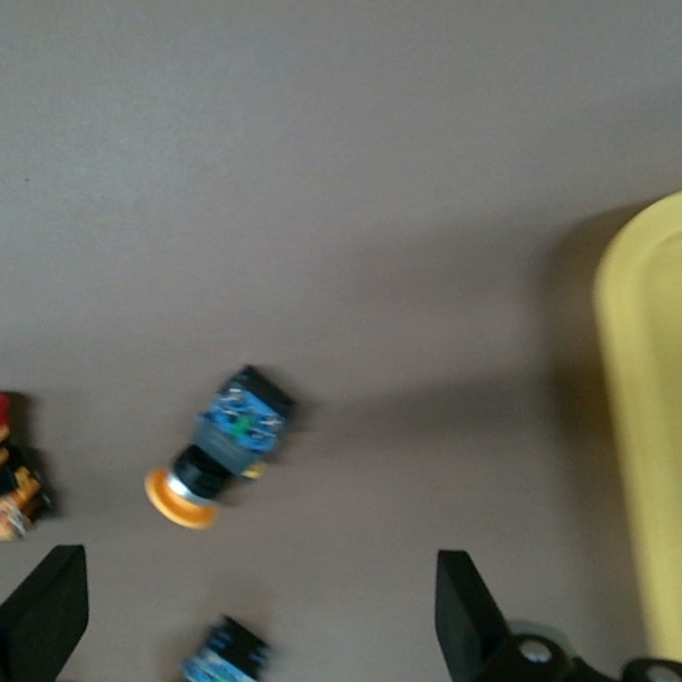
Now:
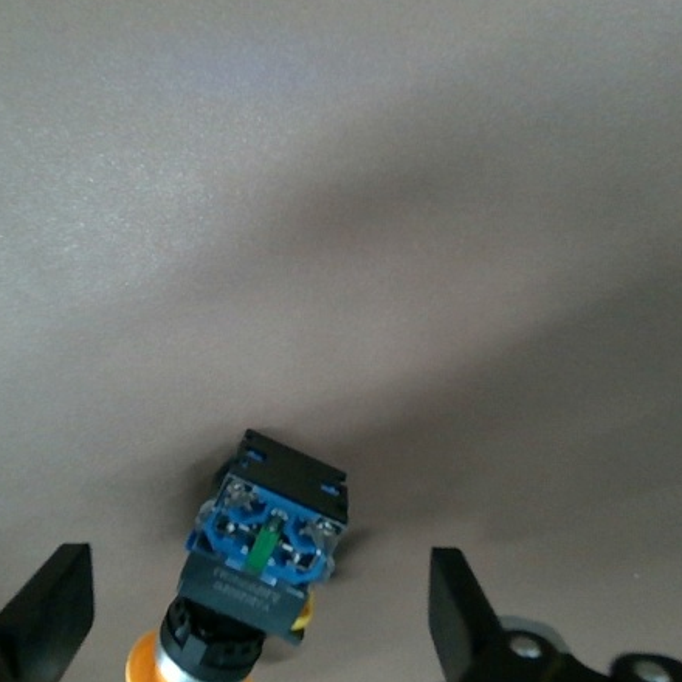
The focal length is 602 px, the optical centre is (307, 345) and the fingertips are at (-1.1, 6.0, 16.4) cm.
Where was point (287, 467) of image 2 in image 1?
[264, 388]
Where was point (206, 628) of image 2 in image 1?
[201, 463]
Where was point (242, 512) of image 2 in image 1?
[235, 403]
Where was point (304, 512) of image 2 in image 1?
[267, 412]
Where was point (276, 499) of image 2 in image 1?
[254, 401]
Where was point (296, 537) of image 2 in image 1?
[260, 424]
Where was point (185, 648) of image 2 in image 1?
[187, 471]
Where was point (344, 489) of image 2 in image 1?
[292, 408]
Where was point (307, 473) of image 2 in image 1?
[274, 394]
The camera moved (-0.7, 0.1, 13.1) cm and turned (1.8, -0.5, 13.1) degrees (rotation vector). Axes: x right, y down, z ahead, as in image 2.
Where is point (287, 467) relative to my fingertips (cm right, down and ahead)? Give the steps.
In image 1: (264, 388)
Lens distortion: small
Without the rotation = (264, 388) rotated by (-1.8, 0.5, -13.1) degrees = (282, 415)
Parallax in y = 415 - 467 = -52 px
Pixels from centre = 415 - 345 = 70 px
Depth = (focal length · move down - pixels from centre · move ahead) / parallax = (602 · 0.1 - 70 · 13.1) / (-52) = (60.2 - 917) / (-52) = -856.8 / (-52) = 16.5 cm
Right of the camera = (x - centre x) · depth / focal length = (287 - 307) · 16.5 / 602 = -0.5 cm
Down from the camera = (y - centre y) · depth / focal length = (467 - 345) · 16.5 / 602 = 3.3 cm
From the fingertips = (right, down, depth) - fingertips = (-0.5, 3.3, 16.5) - (-1.1, 6.0, 16.4) = (0.6, -2.7, 0.1) cm
Between the fingers? no
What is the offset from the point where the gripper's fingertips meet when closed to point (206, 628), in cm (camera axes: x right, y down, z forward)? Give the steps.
In image 1: (201, 463)
Lens distortion: small
Without the rotation = (201, 463) rotated by (-1.8, 0.5, -13.1) degrees = (237, 503)
Parallax in y = 503 - 628 = -125 px
Pixels from centre = 503 - 345 = 158 px
Depth = (focal length · move down - pixels from centre · move ahead) / parallax = (602 · 0.1 - 158 · 13.1) / (-125) = (60.2 - 2069.8) / (-125) = -2009.6 / (-125) = 16.1 cm
Right of the camera = (x - centre x) · depth / focal length = (206 - 307) · 16.1 / 602 = -2.7 cm
Down from the camera = (y - centre y) · depth / focal length = (628 - 345) · 16.1 / 602 = 7.6 cm
From the fingertips = (right, down, depth) - fingertips = (-2.7, 7.6, 16.1) - (-1.1, 6.0, 16.4) = (-1.6, 1.6, -0.3) cm
Between the fingers? maybe
